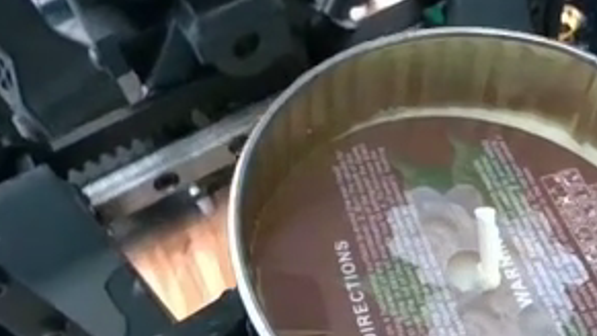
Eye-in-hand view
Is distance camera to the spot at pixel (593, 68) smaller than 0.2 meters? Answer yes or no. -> yes
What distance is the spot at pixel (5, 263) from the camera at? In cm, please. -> 15.8 centimeters
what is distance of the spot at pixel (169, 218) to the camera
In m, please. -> 0.642 meters
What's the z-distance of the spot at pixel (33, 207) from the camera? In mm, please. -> 162 millimeters
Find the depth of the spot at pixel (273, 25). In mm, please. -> 175 millimeters
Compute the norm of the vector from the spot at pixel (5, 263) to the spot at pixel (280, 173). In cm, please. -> 7.8 centimeters
